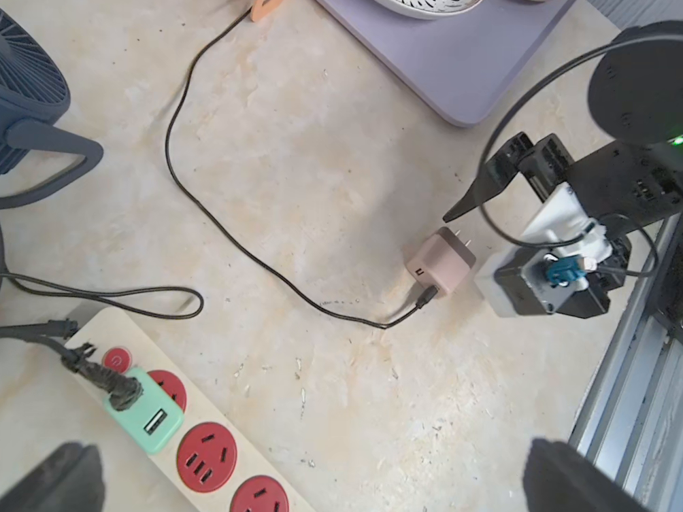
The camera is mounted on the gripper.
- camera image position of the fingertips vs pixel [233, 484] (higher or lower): higher
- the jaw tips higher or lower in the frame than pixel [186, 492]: higher
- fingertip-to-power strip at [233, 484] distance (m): 0.22
